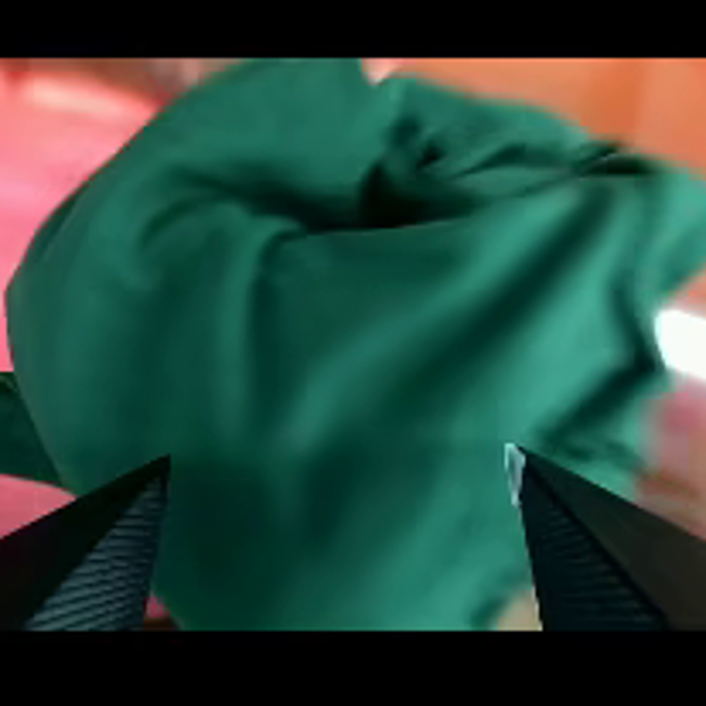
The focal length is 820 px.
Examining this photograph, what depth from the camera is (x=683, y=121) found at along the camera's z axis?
0.370 m

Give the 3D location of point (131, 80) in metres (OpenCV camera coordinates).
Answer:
(-0.069, -0.085, 0.253)

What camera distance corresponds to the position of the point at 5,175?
9.47 inches

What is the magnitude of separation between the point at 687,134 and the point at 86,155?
26.5cm

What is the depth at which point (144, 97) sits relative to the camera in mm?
255

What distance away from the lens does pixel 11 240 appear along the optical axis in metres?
0.244

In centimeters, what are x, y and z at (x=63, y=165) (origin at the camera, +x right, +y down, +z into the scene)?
(-8.8, -5.7, 24.7)

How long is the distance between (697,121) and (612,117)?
0.053 meters

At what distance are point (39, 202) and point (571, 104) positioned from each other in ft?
0.702

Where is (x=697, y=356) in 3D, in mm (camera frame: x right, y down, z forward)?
(166, 2, 398)

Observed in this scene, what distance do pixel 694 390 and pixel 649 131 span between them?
0.418 ft

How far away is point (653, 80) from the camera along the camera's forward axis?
1.175 ft

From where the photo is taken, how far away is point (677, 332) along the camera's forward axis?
38.9 cm

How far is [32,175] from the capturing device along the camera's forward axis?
9.60 inches

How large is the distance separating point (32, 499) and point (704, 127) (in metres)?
0.325

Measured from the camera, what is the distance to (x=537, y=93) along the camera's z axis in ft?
1.080

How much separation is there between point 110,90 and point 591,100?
199 millimetres

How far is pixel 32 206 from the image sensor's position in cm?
24.5
